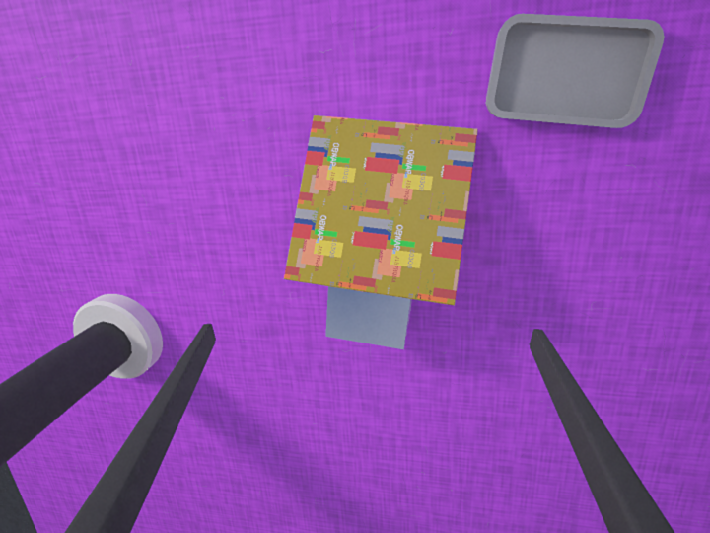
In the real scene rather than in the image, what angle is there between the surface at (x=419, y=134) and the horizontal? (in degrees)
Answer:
Approx. 29 degrees.
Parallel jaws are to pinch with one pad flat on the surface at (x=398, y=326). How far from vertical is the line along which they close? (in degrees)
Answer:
Approx. 0 degrees.
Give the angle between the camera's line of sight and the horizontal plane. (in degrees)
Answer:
Approx. 66 degrees.
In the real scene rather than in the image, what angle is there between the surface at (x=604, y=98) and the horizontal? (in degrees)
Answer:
Approx. 0 degrees.
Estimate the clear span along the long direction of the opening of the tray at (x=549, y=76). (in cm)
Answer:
Approx. 8.7 cm.
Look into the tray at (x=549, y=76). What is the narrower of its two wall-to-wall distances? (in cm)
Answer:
Approx. 5.3 cm.
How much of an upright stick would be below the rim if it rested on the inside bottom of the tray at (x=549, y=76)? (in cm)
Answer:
Approx. 0.8 cm.
